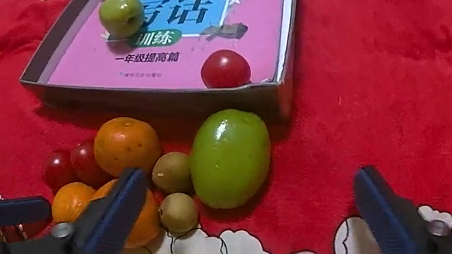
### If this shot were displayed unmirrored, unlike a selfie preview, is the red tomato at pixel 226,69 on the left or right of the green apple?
right

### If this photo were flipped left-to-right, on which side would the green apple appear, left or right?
right

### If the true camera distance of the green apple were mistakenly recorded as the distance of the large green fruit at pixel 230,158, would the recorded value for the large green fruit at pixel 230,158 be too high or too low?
too high

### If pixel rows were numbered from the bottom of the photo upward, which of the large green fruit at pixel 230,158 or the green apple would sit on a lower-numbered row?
the large green fruit

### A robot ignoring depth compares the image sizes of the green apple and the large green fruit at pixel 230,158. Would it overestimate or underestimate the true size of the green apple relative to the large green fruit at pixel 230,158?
underestimate

